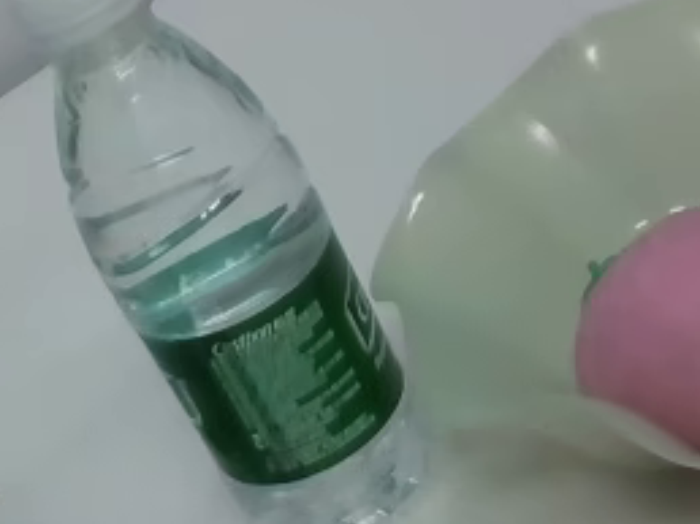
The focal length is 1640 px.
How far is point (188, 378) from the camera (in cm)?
43.0
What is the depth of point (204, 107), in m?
0.40
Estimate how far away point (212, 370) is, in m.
0.42
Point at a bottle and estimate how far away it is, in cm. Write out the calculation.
Pixel: (234, 291)
Endpoints: (105, 286), (311, 181)
Size in the image = √((311 - 105)² + (286 - 181)²) = 231 px
Physical size ≈ 5.9 cm
Distance = focal length × physical size / size in the image = 1640 × 5.9 / 231 = 41.9 cm
